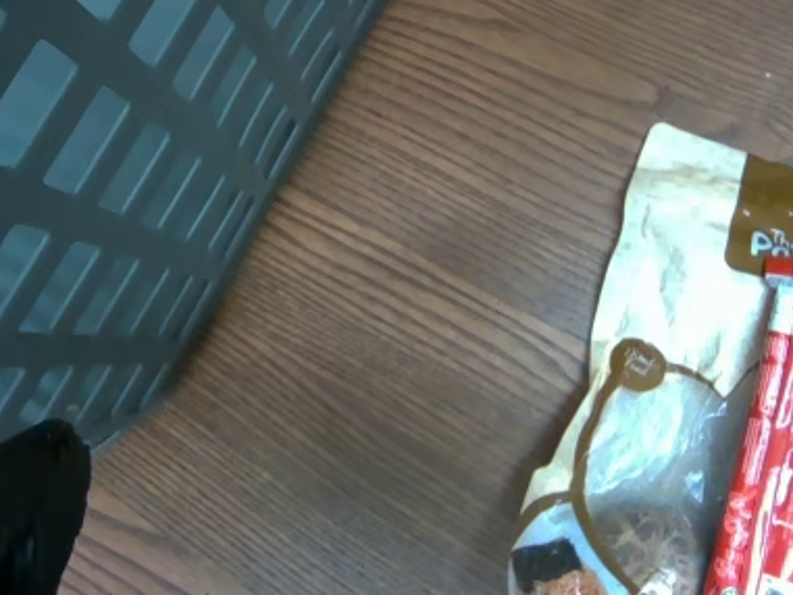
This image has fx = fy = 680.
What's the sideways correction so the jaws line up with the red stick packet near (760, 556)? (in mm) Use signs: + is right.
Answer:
114
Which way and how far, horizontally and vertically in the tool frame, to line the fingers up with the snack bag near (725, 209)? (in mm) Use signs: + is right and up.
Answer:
[127, -51]
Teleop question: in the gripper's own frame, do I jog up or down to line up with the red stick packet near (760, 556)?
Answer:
down
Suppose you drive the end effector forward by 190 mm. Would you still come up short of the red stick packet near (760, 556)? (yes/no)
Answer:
no
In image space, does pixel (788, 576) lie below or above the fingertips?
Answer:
below
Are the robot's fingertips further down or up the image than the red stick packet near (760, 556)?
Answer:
up
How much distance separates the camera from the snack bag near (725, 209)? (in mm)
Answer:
292
